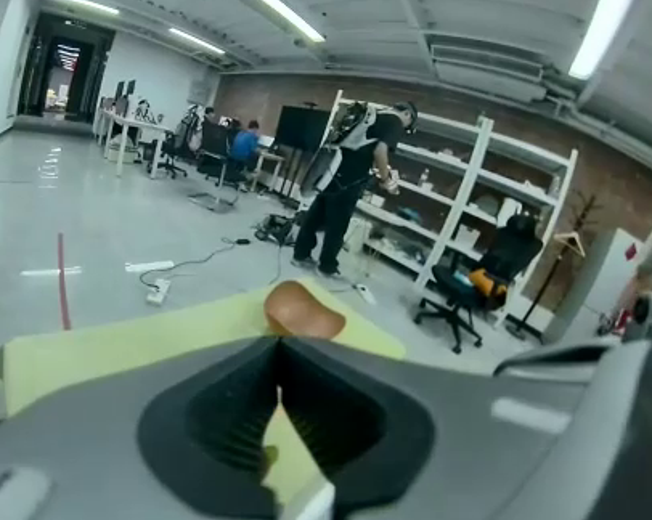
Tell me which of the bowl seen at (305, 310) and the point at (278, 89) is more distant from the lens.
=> The point at (278, 89).
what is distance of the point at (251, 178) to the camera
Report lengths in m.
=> 3.952 metres.
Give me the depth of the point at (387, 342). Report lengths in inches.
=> 33.7 inches.
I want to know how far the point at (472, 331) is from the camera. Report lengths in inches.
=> 77.4 inches.
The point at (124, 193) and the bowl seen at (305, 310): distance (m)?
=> 2.405 metres.
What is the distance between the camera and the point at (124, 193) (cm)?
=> 187.0 centimetres.
